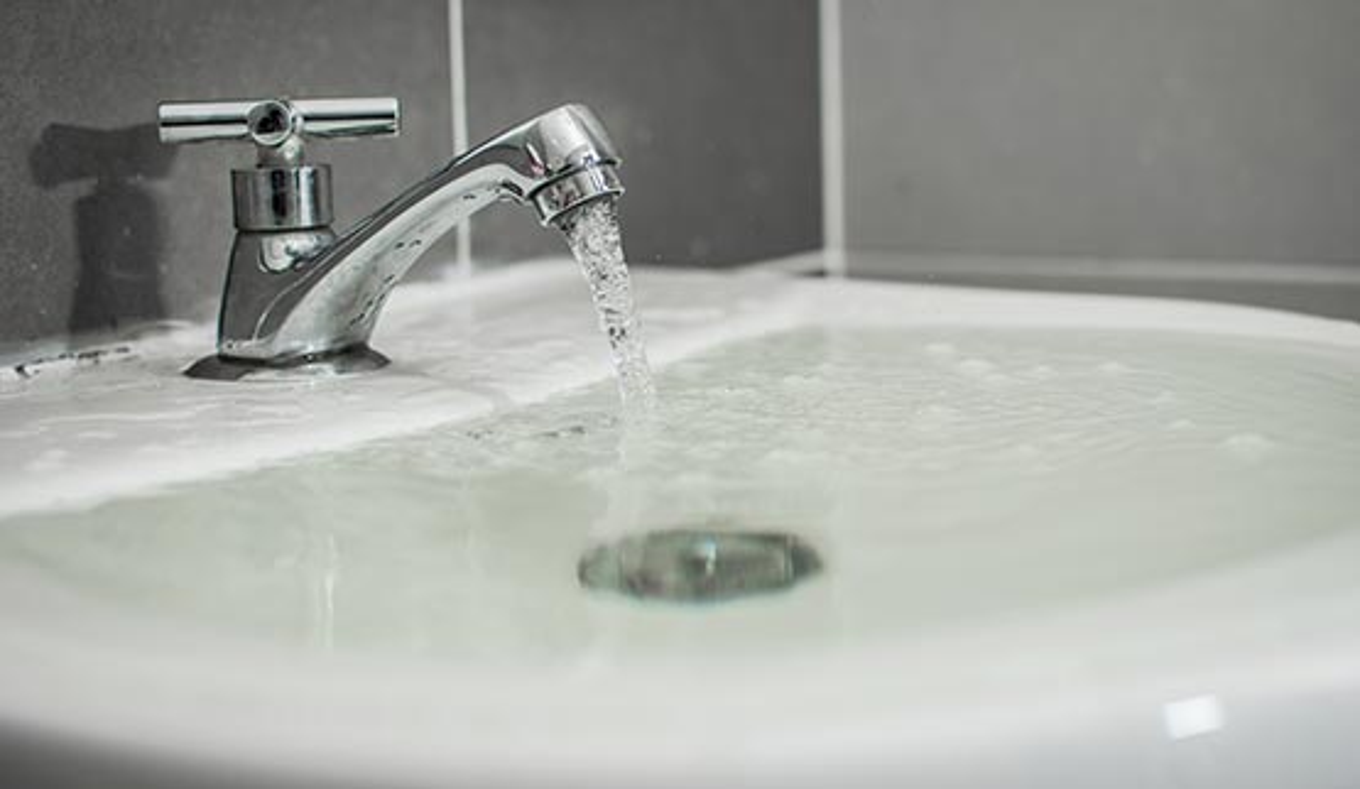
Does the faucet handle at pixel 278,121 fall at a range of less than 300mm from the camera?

No

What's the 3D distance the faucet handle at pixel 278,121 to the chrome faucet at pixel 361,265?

The distance is about 46mm.

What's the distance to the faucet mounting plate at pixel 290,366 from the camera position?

772mm from the camera.

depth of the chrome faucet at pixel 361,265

The depth is 768mm.

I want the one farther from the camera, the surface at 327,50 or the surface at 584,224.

The surface at 327,50, it's more distant.

